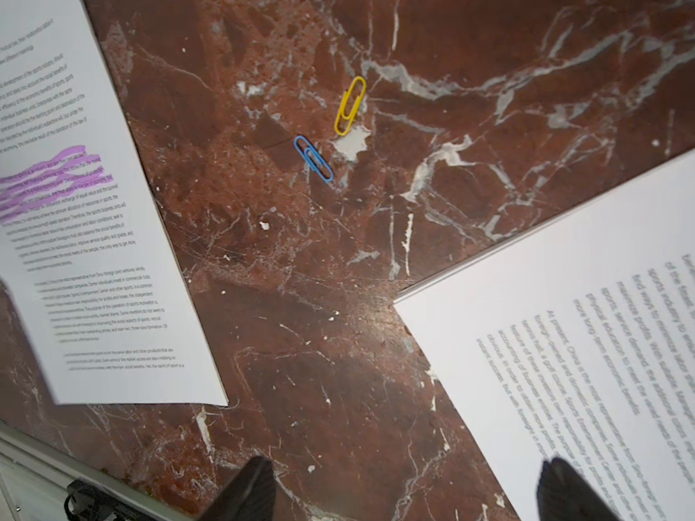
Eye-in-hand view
Does the yellow paperclip @ [342, 116] lie left or right of the jaws?
left

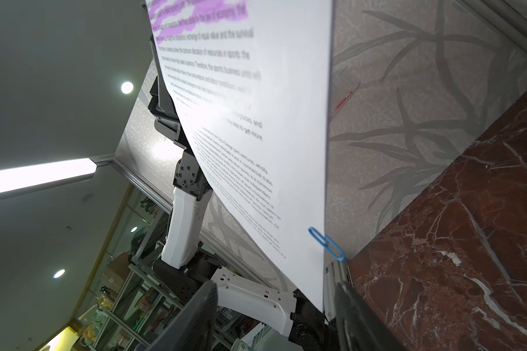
Does the blue paperclip lie left or right of the jaws?
right

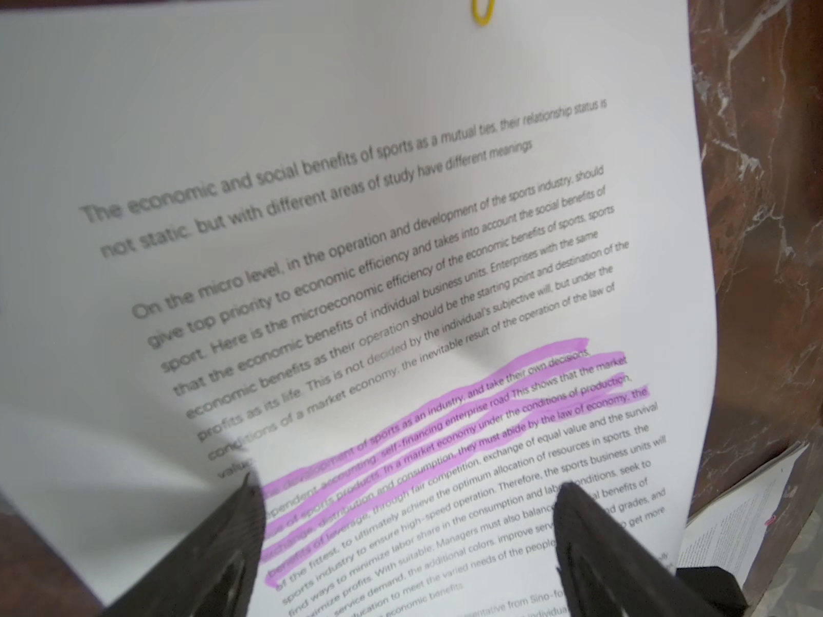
Does the gold paperclip lie left or right of the jaws?
right

